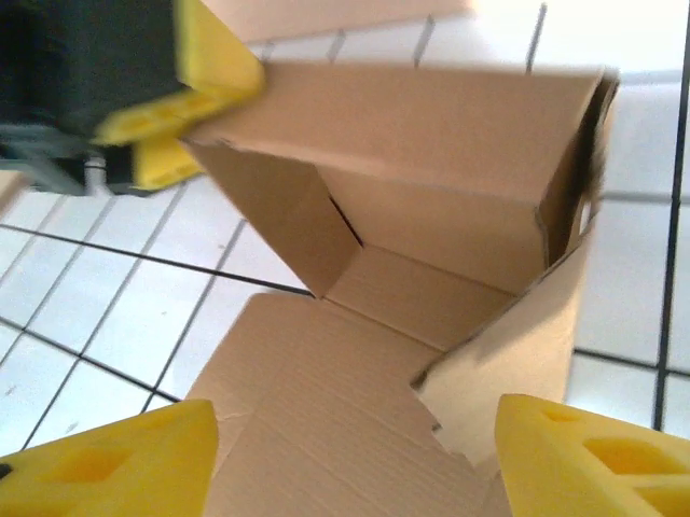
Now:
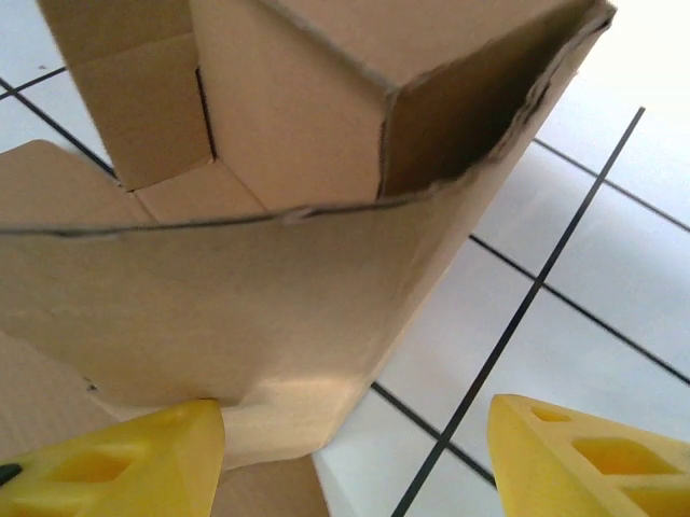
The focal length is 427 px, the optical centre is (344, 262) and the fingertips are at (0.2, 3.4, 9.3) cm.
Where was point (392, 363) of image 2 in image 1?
[581, 326]
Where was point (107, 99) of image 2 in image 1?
[291, 250]
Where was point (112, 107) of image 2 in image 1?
[296, 250]
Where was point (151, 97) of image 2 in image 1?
[314, 231]
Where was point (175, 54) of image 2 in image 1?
[316, 196]
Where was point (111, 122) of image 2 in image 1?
[298, 260]
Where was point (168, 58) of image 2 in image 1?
[314, 201]
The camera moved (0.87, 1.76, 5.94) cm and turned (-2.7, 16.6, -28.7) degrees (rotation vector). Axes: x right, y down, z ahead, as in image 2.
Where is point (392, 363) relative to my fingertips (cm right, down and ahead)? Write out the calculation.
Same point in image 1: (581, 326)
Lens distortion: small
Corrected for the turn = (581, 326) rotated by (2.7, -16.6, 28.7) degrees = (394, 368)
Parallax in y = 368 - 363 = 5 px, too small to triangulate
Depth: about 19.1 cm
Right of the camera = (x - centre x) * depth / focal length = (392 - 344) * 19.1 / 427 = 2.1 cm
Down from the camera = (y - centre y) * depth / focal length = (363 - 262) * 19.1 / 427 = 4.5 cm
From the fingertips = (right, down, depth) - fingertips = (2.1, 4.5, 19.1) - (0.2, 3.4, 9.3) = (1.9, 1.1, 9.8) cm
Between the fingers? no
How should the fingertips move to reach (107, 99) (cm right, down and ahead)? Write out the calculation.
Same point in image 1: (291, 250)
Lens distortion: small
Corrected for the turn = (291, 250) rotated by (2.7, -16.6, 28.7) degrees = (181, 171)
Parallax in x = 181 - 107 = 74 px
Pixels from centre = 181 - 344 = -163 px
Depth = (focal length * move right - pixels from centre * move ahead) / parallax = (427 * 0.87 - (-163) * 5.94) / 74 = (371.49 - (-968.22)) / 74 = 1339.71 / 74 = 18.1 cm
Right of the camera: about -10.2 cm
Down from the camera: about -7.0 cm
From the fingertips = (right, down, depth) - fingertips = (-10.2, -7.0, 18.1) - (0.2, 3.4, 9.3) = (-10.4, -10.4, 8.8) cm
Between the fingers? no
